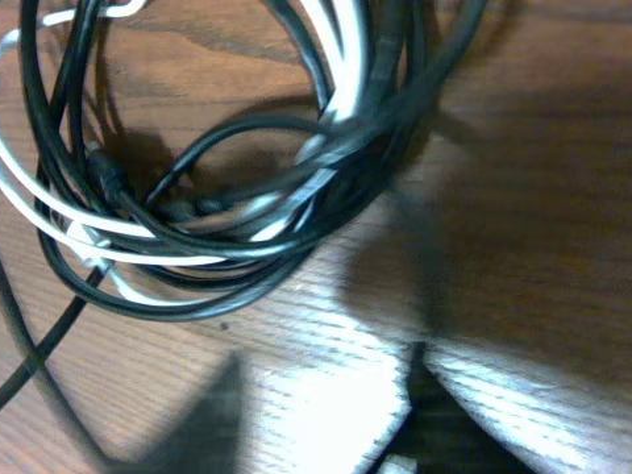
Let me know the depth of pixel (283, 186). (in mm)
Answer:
Estimated at 109 mm.
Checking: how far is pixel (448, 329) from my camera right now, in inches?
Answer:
That's 4.2 in.
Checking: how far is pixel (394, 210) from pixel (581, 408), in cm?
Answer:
Approximately 6.2 cm.
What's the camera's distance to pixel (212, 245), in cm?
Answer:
Maybe 11.1 cm.
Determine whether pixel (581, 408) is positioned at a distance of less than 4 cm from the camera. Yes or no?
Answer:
No
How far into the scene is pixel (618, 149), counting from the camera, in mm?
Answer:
It's about 88 mm away.
